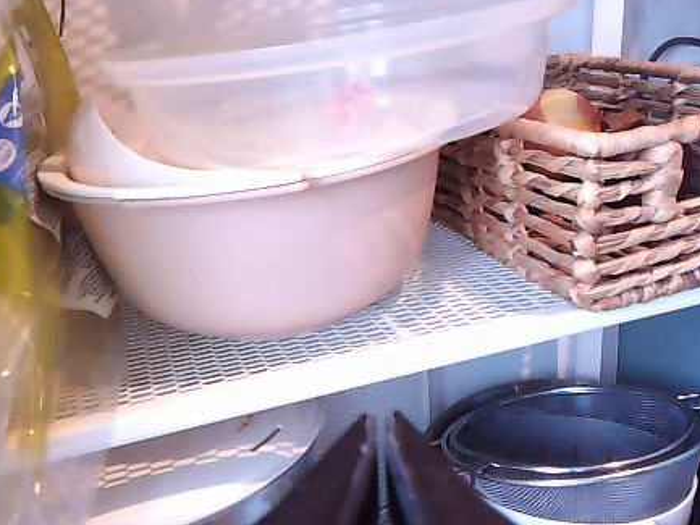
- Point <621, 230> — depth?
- roughly 42.0 cm
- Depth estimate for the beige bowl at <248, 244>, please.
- roughly 38.4 cm
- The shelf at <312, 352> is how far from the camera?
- roughly 44.7 cm
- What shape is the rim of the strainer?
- The strainer's rim is round.
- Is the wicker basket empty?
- No, it isn't.
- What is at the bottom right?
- Metal mesh strainers
